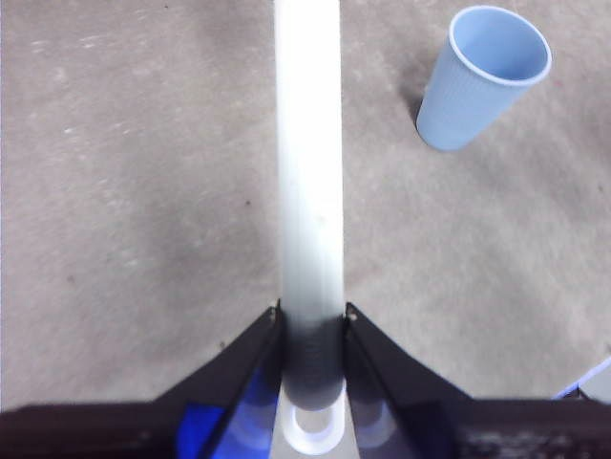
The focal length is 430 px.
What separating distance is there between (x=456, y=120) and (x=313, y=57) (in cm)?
29.9

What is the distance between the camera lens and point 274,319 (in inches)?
4.62

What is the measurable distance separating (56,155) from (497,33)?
38.8 cm

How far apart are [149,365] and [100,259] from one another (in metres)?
0.092

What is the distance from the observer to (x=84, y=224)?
346 millimetres

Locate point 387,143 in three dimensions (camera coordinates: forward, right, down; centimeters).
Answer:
(41.7, 7.1, -8.3)

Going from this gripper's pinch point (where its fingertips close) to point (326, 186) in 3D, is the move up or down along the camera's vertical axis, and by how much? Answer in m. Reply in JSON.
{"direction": "up", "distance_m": 0.041}

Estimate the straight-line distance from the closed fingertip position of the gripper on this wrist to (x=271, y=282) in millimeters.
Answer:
222

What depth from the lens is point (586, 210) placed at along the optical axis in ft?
1.363

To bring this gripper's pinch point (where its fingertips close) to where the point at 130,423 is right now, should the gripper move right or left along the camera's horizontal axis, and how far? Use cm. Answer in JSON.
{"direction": "left", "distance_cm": 2.4}

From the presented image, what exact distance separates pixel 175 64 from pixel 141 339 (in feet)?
0.874

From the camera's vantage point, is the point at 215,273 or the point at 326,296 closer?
the point at 326,296

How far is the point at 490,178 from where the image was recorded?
0.416 meters

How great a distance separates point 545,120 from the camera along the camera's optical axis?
0.458m

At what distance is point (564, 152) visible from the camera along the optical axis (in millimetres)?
443

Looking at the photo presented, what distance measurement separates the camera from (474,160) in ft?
1.385

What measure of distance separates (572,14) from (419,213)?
14.74 inches

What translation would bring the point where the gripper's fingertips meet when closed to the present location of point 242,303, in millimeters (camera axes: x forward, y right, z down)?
(209, -55, 27)

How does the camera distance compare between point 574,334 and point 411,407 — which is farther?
point 574,334

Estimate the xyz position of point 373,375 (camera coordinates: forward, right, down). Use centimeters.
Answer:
(9.1, 1.3, 3.0)

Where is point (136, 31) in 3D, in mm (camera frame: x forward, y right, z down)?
(436, -176, -199)

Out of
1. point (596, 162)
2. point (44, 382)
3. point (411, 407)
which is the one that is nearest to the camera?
point (411, 407)

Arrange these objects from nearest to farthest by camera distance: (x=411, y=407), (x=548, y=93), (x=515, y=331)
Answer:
1. (x=411, y=407)
2. (x=515, y=331)
3. (x=548, y=93)

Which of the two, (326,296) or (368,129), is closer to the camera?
(326,296)

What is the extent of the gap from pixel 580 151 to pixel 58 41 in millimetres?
529

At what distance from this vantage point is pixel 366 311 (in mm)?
343

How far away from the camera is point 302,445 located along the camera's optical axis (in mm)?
124
